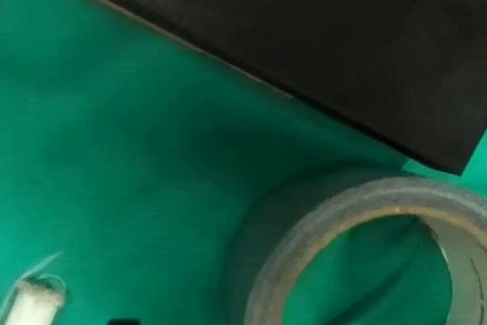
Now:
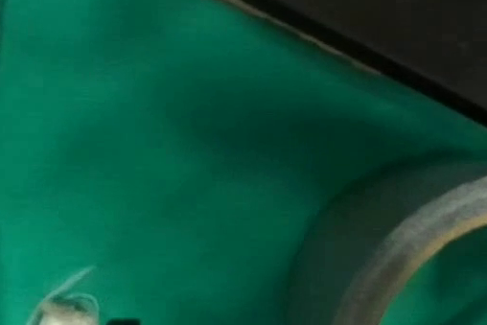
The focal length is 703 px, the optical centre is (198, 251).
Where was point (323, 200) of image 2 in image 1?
[252, 200]
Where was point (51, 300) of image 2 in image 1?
[25, 279]
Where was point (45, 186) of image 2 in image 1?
[22, 185]
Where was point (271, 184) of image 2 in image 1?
[209, 186]
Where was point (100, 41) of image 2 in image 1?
[68, 67]
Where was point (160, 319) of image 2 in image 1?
[116, 297]
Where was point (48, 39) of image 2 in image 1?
[25, 65]
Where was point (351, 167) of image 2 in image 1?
[274, 172]
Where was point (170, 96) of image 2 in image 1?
[125, 113]
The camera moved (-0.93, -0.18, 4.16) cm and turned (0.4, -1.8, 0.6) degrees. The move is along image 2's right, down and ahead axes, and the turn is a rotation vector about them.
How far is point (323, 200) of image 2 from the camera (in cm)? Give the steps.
In image 1: (252, 200)
Lens distortion: small
Corrected for the turn = (252, 200) rotated by (-0.4, 1.8, -0.6) degrees = (274, 204)
Parallax in x = 274 - 323 = -49 px
Pixels from centre = 274 - 198 = 76 px
Depth = (focal length * move right - pixels from centre * move ahead) / parallax = (703 * (-0.93) - 76 * 4.16) / (-49) = (-653.79 - 316.16) / (-49) = -969.95 / (-49) = 19.8 cm
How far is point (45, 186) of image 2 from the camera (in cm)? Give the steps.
In image 1: (22, 185)
Lens distortion: small
Corrected for the turn = (22, 185) rotated by (-0.4, 1.8, -0.6) degrees = (45, 192)
Parallax in y = 192 - 186 = 6 px, too small to triangulate
Depth: about 18.7 cm
